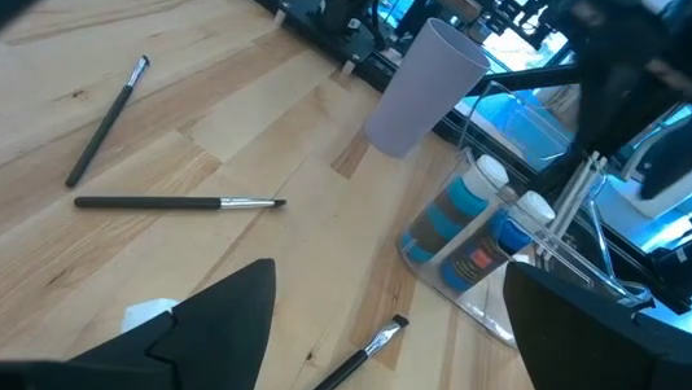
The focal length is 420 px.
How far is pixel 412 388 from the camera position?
269mm

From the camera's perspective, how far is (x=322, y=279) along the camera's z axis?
29.1 cm

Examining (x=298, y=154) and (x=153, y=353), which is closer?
(x=153, y=353)

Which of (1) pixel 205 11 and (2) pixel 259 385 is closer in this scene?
(2) pixel 259 385

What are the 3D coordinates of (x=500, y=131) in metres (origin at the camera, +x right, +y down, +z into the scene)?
(0.224, -0.092, 0.604)

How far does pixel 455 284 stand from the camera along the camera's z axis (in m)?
0.345

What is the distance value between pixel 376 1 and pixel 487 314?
16.11 inches

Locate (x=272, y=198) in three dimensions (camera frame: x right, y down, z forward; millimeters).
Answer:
(-56, 3, 321)

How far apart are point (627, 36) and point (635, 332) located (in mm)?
266

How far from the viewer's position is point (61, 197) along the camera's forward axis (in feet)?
0.765

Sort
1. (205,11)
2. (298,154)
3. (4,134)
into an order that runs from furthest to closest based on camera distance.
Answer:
1. (205,11)
2. (298,154)
3. (4,134)

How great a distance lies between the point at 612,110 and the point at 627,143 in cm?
27.0

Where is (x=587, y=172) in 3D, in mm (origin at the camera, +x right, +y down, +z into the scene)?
(299, -27, 511)

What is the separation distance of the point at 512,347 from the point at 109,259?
0.310 meters

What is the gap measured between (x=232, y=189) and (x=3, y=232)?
13.3 centimetres

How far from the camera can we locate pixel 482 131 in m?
0.590

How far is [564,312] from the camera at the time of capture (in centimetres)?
8.0

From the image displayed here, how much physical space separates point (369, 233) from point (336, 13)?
32.0cm

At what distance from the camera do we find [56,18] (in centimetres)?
33.0

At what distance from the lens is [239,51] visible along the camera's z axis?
0.443 m

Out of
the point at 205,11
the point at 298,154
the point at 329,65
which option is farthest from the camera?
the point at 329,65

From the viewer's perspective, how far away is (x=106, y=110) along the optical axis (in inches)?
11.55

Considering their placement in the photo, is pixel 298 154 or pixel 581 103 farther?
pixel 298 154
